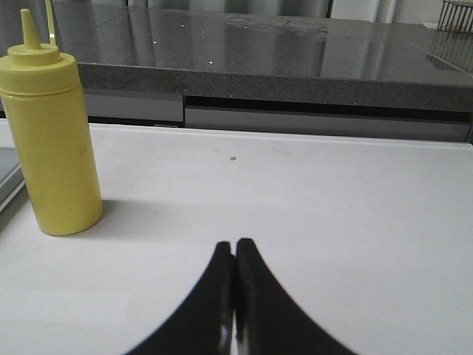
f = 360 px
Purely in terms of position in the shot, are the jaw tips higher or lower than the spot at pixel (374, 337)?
higher
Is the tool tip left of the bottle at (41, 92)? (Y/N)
N
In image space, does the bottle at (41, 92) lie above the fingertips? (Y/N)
Y
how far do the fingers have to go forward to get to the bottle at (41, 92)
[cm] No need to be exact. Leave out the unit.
19
